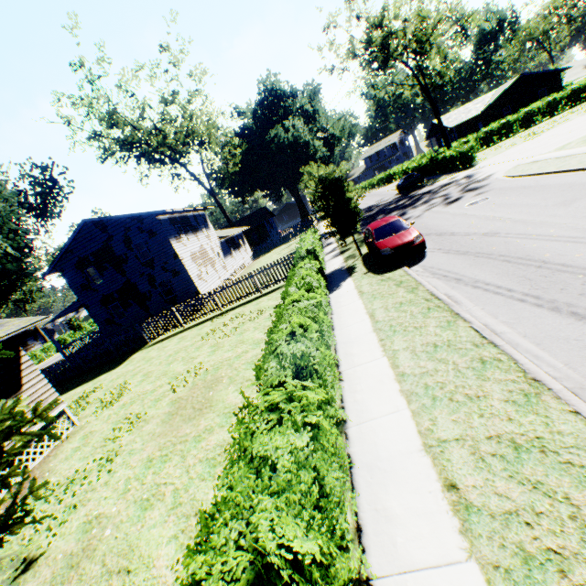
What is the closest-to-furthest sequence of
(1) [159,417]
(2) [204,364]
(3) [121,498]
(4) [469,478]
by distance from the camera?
1. (4) [469,478]
2. (3) [121,498]
3. (1) [159,417]
4. (2) [204,364]

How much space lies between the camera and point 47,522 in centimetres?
700

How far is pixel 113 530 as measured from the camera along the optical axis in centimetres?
575

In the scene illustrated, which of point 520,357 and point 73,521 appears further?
point 73,521

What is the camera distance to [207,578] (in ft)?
7.98

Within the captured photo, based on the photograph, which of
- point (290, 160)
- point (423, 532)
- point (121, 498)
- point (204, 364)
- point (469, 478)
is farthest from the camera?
point (290, 160)

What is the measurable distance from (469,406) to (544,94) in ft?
196

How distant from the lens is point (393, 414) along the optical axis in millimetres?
5105

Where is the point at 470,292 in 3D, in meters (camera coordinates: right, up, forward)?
(4.73, 0.01, 7.82)

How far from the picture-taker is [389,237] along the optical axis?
41.5 feet

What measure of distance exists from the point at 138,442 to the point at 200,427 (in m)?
2.29

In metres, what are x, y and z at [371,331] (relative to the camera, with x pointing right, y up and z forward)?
(2.16, -1.07, 8.07)

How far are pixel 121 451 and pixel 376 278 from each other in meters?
10.3

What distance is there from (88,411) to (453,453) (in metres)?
15.2

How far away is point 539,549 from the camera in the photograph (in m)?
2.80

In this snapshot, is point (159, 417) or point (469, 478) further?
point (159, 417)

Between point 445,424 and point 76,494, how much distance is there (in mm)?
9020

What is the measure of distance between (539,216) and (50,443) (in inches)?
780

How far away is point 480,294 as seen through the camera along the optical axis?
24.7 feet

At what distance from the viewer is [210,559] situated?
7.98ft

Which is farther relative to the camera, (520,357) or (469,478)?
(520,357)

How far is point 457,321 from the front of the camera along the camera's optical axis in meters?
6.69

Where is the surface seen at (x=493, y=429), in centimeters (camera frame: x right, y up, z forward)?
(277, -189, 405)
